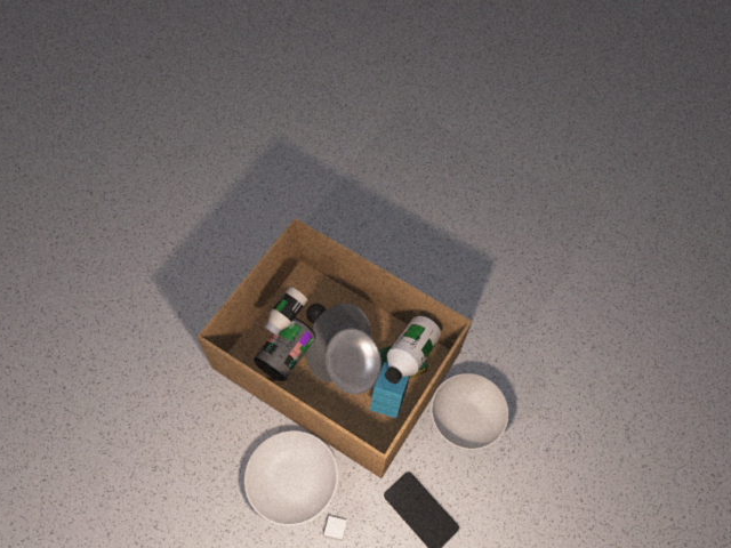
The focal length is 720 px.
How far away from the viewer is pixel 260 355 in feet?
4.448

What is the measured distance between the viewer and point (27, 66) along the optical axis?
178.0cm

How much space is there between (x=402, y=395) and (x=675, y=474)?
560mm

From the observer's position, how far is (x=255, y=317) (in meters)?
1.489

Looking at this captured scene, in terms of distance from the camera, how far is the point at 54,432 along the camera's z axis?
138.1 centimetres

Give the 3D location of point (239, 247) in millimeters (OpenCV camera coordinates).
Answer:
(-274, -58, 1568)

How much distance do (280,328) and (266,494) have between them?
1.007 ft

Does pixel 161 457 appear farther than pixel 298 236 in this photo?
No

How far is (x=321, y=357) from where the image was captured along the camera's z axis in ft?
4.697

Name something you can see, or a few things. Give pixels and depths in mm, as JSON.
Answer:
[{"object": "bowl", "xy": [470, 411], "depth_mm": 1408}, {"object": "bottle", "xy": [411, 348], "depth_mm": 1301}]

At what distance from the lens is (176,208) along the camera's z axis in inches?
63.31

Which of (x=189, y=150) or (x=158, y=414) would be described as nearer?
(x=158, y=414)

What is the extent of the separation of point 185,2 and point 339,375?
1.149 metres

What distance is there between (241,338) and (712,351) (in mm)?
983

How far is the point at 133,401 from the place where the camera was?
1410 mm

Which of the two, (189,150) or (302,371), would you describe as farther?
(189,150)

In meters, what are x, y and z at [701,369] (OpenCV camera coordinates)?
(0.699, 0.198, 1.461)

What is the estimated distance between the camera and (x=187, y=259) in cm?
155.1
